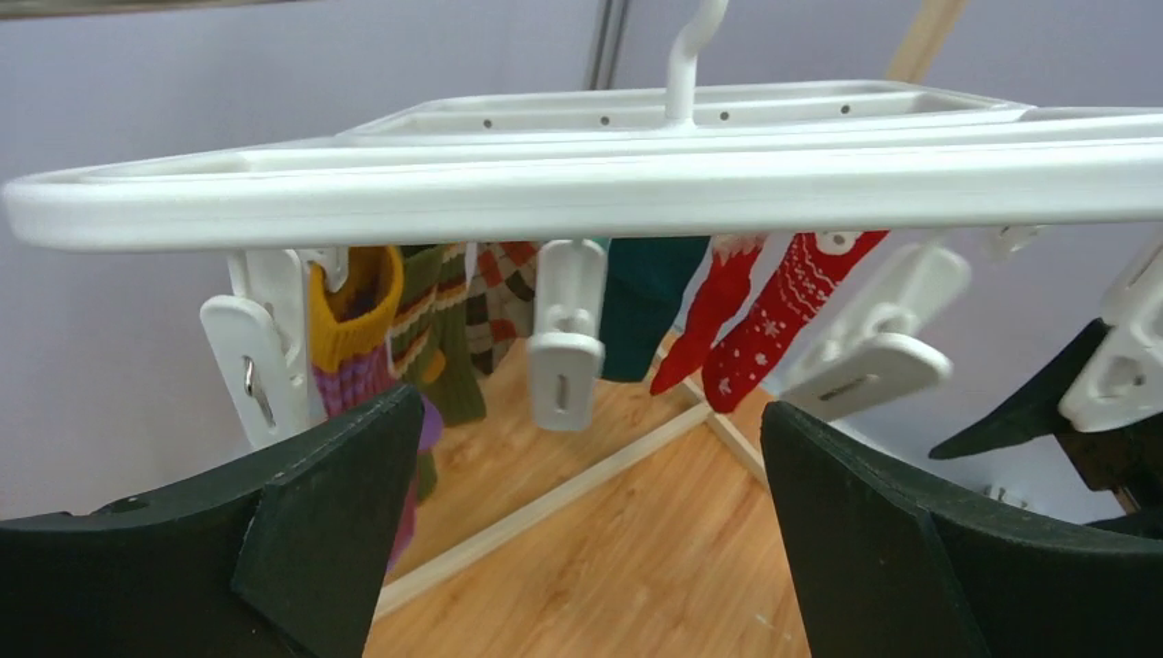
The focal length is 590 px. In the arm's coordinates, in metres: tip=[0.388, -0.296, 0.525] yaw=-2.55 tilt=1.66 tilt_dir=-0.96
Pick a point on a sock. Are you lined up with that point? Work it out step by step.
Sock: pixel (656, 277)
Where the gripper would land if lowered straight down: below the image
Offset right in the image ≈ 0.079 m
Offset up in the image ≈ 0.308 m
Image right, in the arm's axes = (cos(yaw), sin(yaw)) = (cos(-2.55), sin(-2.55)) = (-0.830, -0.558)
Image up, in the arm's axes = (-sin(yaw), cos(yaw)) = (0.558, -0.830)
Move = offset right · image right + offset up · image up = 0.079 · (-0.830, -0.558) + 0.308 · (0.558, -0.830) = (0.106, -0.300) m
Target = tip + move = (0.388, -0.296) + (0.106, -0.300) = (0.494, -0.596) m
Distance to move = √(0.106² + (-0.300)²) = 0.318 m
Lined up (within 0.02 m)? 0.318 ≥ 0.02, so no
